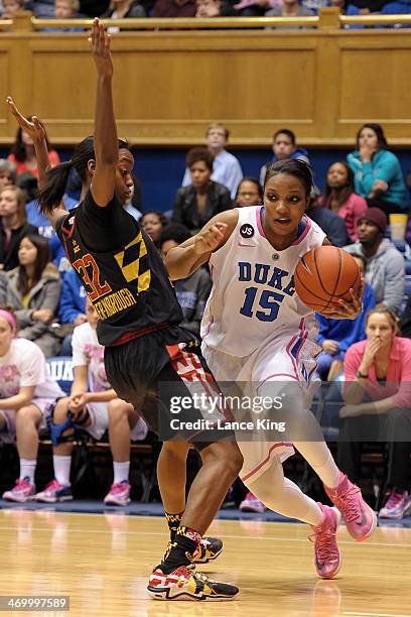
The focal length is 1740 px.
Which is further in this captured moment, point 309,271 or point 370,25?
point 370,25

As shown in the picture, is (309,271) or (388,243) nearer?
(309,271)

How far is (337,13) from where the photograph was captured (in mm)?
17316

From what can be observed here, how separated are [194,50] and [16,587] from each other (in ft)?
39.3

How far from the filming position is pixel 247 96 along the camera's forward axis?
17.9m

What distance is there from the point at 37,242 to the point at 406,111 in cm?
495

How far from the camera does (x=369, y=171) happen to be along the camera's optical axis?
15637mm

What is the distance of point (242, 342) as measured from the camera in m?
7.52

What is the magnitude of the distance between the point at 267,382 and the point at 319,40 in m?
10.6

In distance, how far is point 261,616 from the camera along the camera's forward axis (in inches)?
236

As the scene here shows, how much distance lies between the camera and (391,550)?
358 inches

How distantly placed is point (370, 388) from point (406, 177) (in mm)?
5738

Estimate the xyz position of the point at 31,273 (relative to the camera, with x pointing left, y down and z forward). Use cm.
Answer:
(141, -28, 1410)

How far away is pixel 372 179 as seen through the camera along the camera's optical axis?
15564 millimetres

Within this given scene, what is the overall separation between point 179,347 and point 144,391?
0.22 m

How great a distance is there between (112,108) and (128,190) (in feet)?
2.41

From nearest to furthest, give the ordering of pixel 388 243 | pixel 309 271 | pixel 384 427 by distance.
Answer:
pixel 309 271 < pixel 384 427 < pixel 388 243

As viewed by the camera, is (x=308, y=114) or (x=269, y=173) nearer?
(x=269, y=173)

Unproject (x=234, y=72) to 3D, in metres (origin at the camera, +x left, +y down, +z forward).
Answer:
(-0.30, -2.43, 17.91)

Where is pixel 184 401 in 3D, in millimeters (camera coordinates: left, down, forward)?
(77, 349, 6519)

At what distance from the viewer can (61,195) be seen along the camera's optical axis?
23.2ft

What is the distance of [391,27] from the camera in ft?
58.0

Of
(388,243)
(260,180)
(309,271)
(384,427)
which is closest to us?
(309,271)
